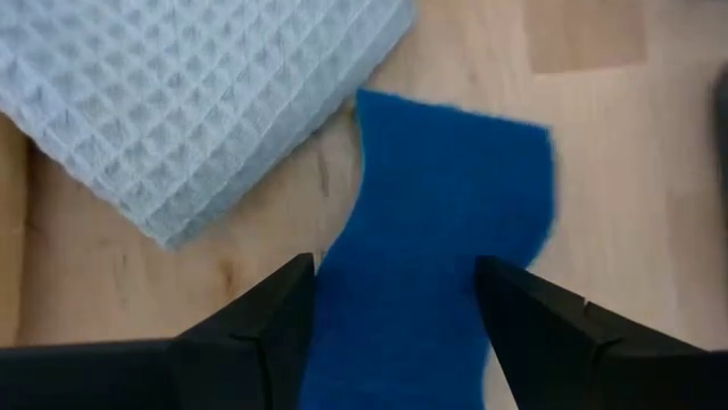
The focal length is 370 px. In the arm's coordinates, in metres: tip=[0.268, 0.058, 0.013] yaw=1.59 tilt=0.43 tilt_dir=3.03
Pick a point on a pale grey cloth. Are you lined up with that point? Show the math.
Pale grey cloth: at (193, 103)
Going straight down, the gripper lands at: (398, 267)
Offset right in the picture ≈ -0.054 m
Offset up in the picture ≈ 0.042 m
Picture right, in the arm's axes = (cos(yaw), sin(yaw)) = (cos(1.59), sin(1.59)) = (-0.019, 1.000)
Picture up, in the arm's axes = (-sin(yaw), cos(yaw)) = (-1.000, -0.019)
Move = offset right · picture right + offset up · picture up = -0.054 · (-0.019, 1.000) + 0.042 · (-1.000, -0.019) = (-0.041, -0.055) m
Goal = tip + move = (0.268, 0.058) + (-0.041, -0.055) = (0.227, 0.003) m
Length of the move = √((-0.041)² + (-0.055)²) = 0.069 m
Lined up (within 0.02 m)? 0.069 ≥ 0.02, so no
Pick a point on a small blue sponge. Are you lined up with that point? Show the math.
Small blue sponge: at (444, 195)
Going straight down, the gripper lands at: (398, 267)
Offset right in the picture ≈ 0.014 m
Offset up in the picture ≈ 0.023 m
Picture right, in the arm's axes = (cos(yaw), sin(yaw)) = (cos(1.59), sin(1.59)) = (-0.019, 1.000)
Picture up, in the arm's axes = (-sin(yaw), cos(yaw)) = (-1.000, -0.019)
Move = offset right · picture right + offset up · picture up = 0.014 · (-0.019, 1.000) + 0.023 · (-1.000, -0.019) = (-0.023, 0.014) m
Goal = tip + move = (0.268, 0.058) + (-0.023, 0.014) = (0.245, 0.072) m
Length of the move = √((-0.023)² + 0.014²) = 0.027 m
Lined up (within 0.02 m)? 0.027 ≥ 0.02, so no
